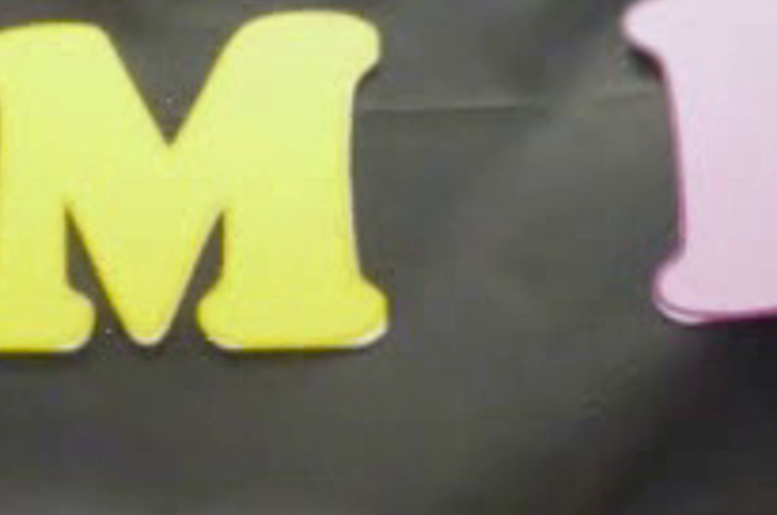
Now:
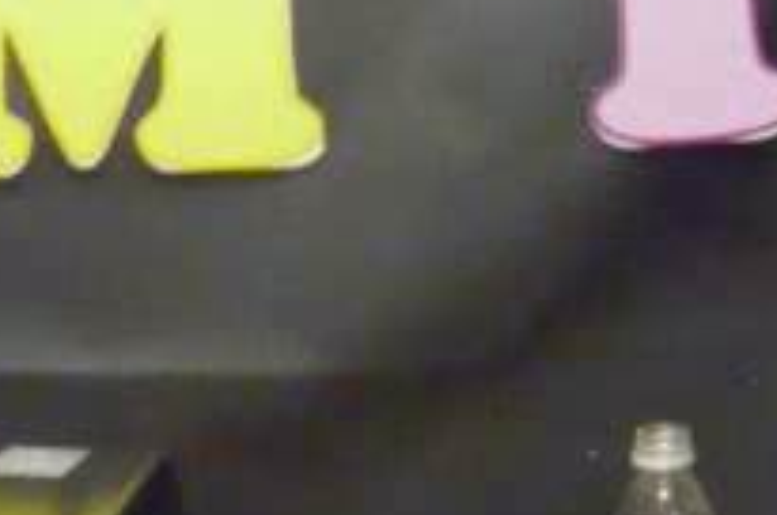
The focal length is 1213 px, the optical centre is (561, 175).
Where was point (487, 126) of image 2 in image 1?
[549, 303]
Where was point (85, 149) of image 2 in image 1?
[148, 325]
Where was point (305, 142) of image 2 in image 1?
[367, 320]
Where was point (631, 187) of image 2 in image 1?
[696, 359]
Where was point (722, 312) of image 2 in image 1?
out of view
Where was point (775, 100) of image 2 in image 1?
out of view
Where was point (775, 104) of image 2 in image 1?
out of view
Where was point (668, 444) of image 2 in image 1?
out of view
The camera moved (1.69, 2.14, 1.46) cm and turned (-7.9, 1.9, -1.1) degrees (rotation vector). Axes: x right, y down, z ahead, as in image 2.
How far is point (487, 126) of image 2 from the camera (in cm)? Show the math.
Match in image 1: (549, 303)
Lens distortion: too large to triangulate
Depth by eye ≈ 93.9 cm
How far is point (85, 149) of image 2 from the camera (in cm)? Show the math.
Match in image 1: (148, 325)
Lens distortion: too large to triangulate
Depth by eye ≈ 91.2 cm
